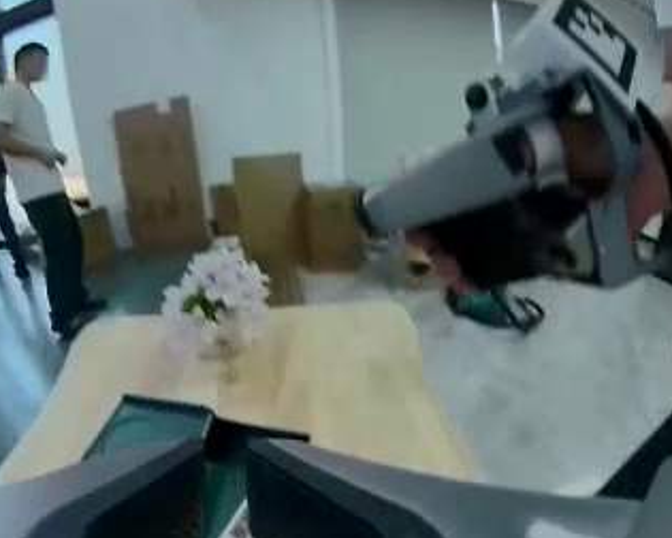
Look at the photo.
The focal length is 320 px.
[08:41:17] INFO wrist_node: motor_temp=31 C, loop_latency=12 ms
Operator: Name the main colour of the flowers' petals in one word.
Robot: White
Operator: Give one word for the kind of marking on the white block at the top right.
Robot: Checkered
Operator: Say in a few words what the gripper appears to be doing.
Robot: Handling a dark green object
Operator: What is the distance between the camera and the table at (357,383) (m)? Leave out the unit.
Robot: 0.6
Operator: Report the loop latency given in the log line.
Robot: 12 ms
